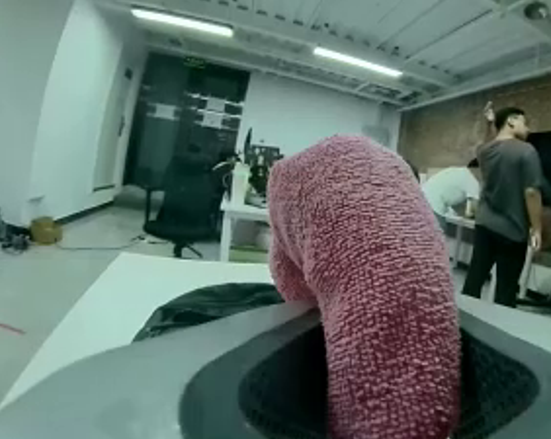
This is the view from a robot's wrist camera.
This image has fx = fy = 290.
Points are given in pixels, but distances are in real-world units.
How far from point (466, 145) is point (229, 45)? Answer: roughly 379 cm
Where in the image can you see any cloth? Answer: (366, 289)
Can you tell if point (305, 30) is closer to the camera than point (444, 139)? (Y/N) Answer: Y
